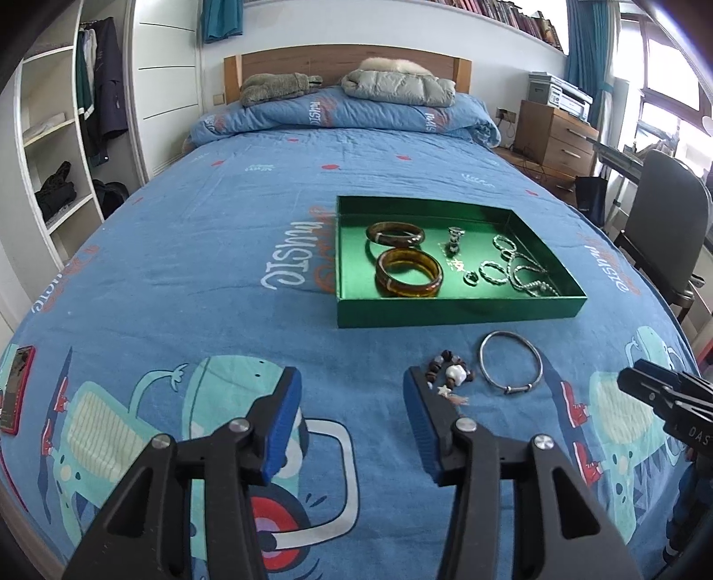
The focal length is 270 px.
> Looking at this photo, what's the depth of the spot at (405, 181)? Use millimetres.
543
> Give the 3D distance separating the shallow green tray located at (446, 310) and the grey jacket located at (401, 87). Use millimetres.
1234
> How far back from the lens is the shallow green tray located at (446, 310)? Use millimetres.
238
